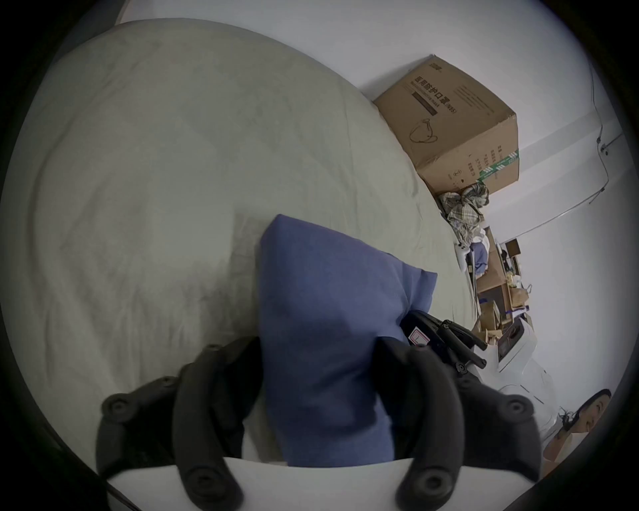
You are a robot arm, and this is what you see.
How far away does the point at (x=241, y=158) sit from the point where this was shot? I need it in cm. 14
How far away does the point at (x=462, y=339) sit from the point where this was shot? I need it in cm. 15
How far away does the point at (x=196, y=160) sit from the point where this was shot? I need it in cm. 11
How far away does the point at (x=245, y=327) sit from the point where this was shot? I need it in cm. 10
